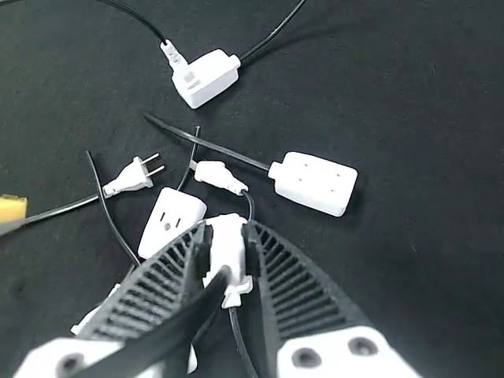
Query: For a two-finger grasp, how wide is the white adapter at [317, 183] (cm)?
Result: roughly 3.2 centimeters
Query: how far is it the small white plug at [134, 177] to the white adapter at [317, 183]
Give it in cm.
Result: roughly 13.3 centimeters
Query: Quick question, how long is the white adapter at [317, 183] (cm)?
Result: roughly 5.6 centimeters
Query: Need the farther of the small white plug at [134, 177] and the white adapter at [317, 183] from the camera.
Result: the small white plug
